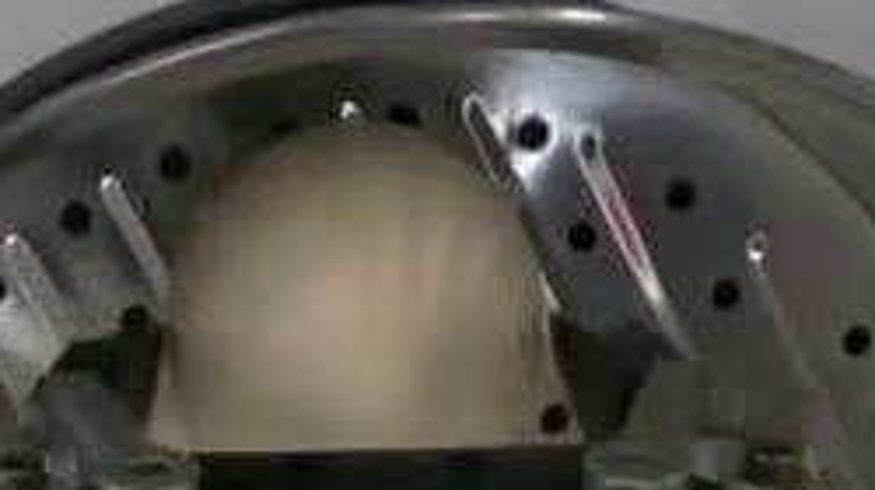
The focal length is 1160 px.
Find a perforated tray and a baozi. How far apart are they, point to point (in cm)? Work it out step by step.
Perforated tray: pixel (852, 386), depth ~ 25.6 cm
Baozi: pixel (344, 281), depth ~ 23.4 cm
Offset in the image plane ~ 11.7 cm
Depth offset = 25.6 - 23.4 = 2.2 cm
Total distance = sqrt(offset in the image plane**2 + depth offset**2) = sqrt(11.7**2 + 2.2**2) = 11.9 cm
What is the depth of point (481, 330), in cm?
23.4
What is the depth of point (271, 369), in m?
0.23
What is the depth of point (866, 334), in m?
0.26
